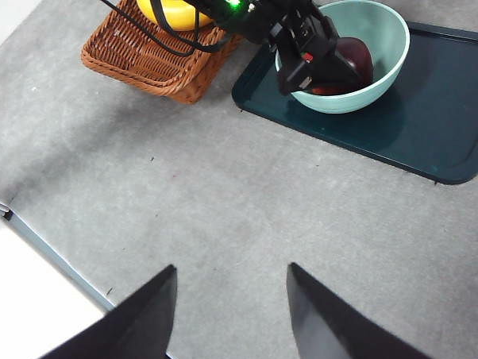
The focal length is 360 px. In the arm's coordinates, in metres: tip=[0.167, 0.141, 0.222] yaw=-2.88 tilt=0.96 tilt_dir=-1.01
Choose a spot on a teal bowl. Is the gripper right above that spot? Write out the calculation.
Teal bowl: pixel (371, 21)
Spot straight below the gripper: (324, 347)
Error right in the picture ≈ 0.087 m
Error up in the picture ≈ 0.284 m
Picture right, in the arm's axes = (cos(yaw), sin(yaw)) = (cos(-2.88), sin(-2.88)) = (-0.966, -0.259)
Picture up, in the arm's axes = (-sin(yaw), cos(yaw)) = (0.259, -0.966)
Move = error right × picture right + error up × picture up = 0.087 × (-0.966, -0.259) + 0.284 × (0.259, -0.966) = (-0.010, -0.297) m
Goal = tip + move = (0.167, 0.141) + (-0.010, -0.297) = (0.157, -0.156) m
Distance to move = √((-0.010)² + (-0.297)²) = 0.297 m
Lined up (within 0.02 m)? 0.297 ≥ 0.02, so no
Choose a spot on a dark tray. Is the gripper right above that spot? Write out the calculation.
Dark tray: pixel (420, 129)
Spot straight below the gripper: (324, 347)
Error right in the picture ≈ 0.111 m
Error up in the picture ≈ 0.182 m
Picture right, in the arm's axes = (cos(yaw), sin(yaw)) = (cos(-2.88), sin(-2.88)) = (-0.966, -0.259)
Picture up, in the arm's axes = (-sin(yaw), cos(yaw)) = (0.259, -0.966)
Move = error right × picture right + error up × picture up = 0.111 × (-0.966, -0.259) + 0.182 × (0.259, -0.966) = (-0.060, -0.205) m
Goal = tip + move = (0.167, 0.141) + (-0.060, -0.205) = (0.107, -0.064) m
Distance to move = √((-0.060)² + (-0.205)²) = 0.214 m
Lined up (within 0.02 m)? 0.214 ≥ 0.02, so no
